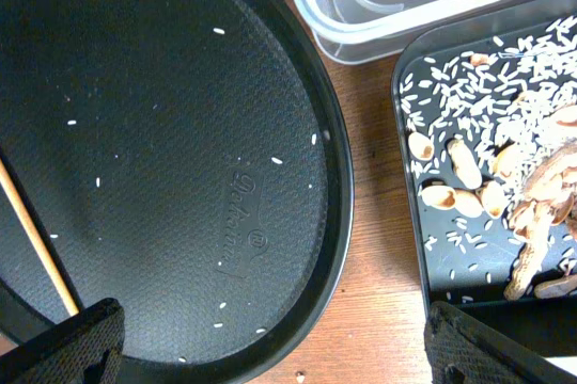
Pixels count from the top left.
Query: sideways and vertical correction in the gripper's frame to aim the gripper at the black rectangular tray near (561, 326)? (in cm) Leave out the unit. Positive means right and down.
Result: [17.2, 8.8]
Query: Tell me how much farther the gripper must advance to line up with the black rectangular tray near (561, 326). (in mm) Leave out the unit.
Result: 82
